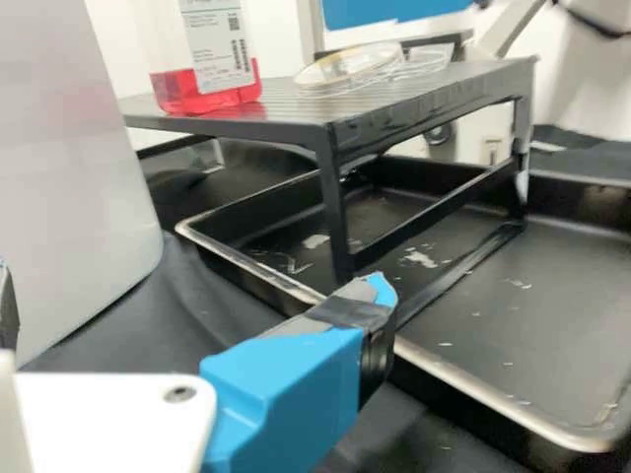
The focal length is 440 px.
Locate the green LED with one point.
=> This image doesn't seem to have a green LED in it.
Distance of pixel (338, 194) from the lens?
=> 23.7 cm
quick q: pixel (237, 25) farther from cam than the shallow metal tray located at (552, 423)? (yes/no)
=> Yes
